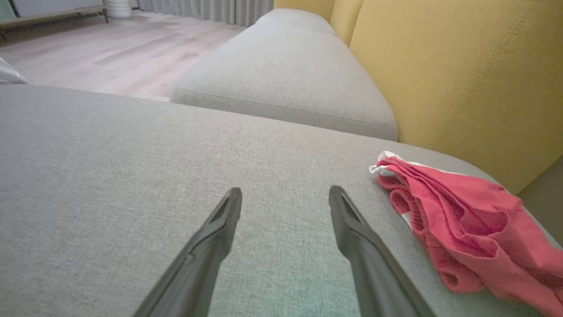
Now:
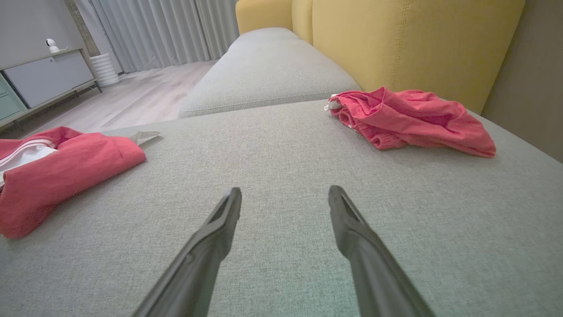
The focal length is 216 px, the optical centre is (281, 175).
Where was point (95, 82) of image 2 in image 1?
[104, 9]
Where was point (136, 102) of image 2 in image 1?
[141, 46]
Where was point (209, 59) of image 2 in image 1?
[234, 23]
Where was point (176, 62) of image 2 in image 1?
[197, 15]
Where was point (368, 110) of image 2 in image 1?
[457, 228]
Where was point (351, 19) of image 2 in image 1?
[411, 39]
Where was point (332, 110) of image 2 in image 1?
[381, 177]
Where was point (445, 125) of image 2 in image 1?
[554, 289]
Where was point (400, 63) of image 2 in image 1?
[459, 117]
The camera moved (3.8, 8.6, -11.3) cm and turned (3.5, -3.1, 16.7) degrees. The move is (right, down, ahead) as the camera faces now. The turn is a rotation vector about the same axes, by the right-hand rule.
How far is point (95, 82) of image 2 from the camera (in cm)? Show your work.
In image 1: (104, 9)
Lens distortion: too large to triangulate
Depth: about 245.1 cm
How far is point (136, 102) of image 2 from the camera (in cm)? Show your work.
In image 1: (141, 46)
Lens distortion: small
Without the rotation = (141, 46) rotated by (-3.5, 3.1, -16.7) degrees = (133, 108)
Parallax in y = 108 - 102 = 6 px, too small to triangulate
Depth: about 194.5 cm
